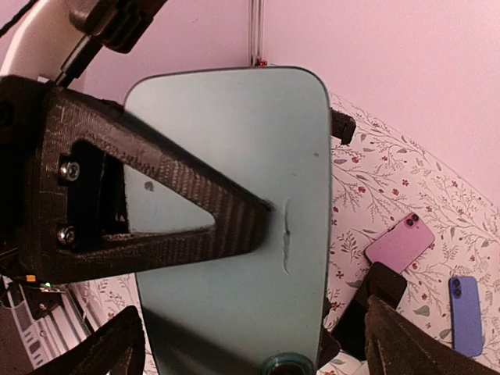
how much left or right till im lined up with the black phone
0.20 metres right

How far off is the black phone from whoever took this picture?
0.35 metres

